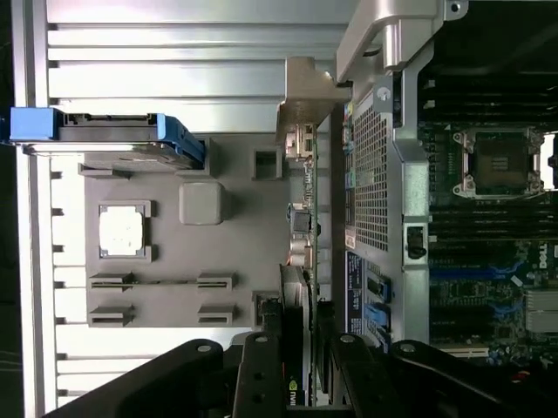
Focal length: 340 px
The estimated depth of the CPU socket located at (500, 165) from the camera is 36 centimetres.
